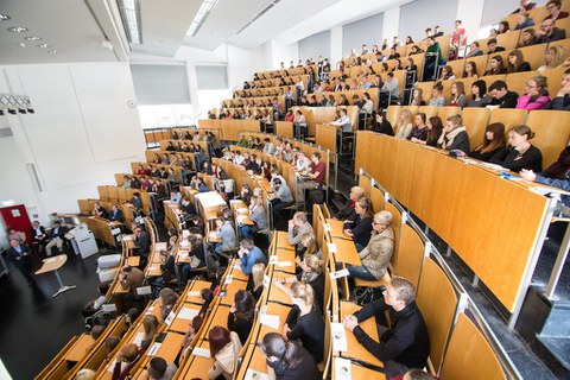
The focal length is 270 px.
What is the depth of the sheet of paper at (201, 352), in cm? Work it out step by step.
Endpoints: (192, 351), (210, 354)
True size ≈ 19.1 cm
Size in pixels = √((210 − 192)² + (354 − 351)²) = 18 px
Depth = focal length × true size / size in pixels = 270 × 19.1 / 18 = 286.5 cm
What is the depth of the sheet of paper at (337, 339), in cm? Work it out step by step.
Endpoints: (337, 322), (340, 352)
True size ≈ 20.9 cm
Size in pixels = √((340 − 337)² + (352 − 322)²) = 30 px
Depth = focal length × true size / size in pixels = 270 × 20.9 / 30 = 188.1 cm
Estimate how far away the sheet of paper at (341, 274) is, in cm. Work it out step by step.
Endpoints: (330, 277), (349, 271)
True size ≈ 17.1 cm
Size in pixels = √((349 − 330)² + (277 − 271)²) = 20 px
Depth = focal length × true size / size in pixels = 270 × 17.1 / 20 = 230.8 cm
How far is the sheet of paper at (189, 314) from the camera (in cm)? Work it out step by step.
Endpoints: (178, 312), (197, 315)
True size ≈ 25.7 cm
Size in pixels = √((197 − 178)² + (315 − 312)²) = 19 px
Depth = focal length × true size / size in pixels = 270 × 25.7 / 19 = 365.2 cm
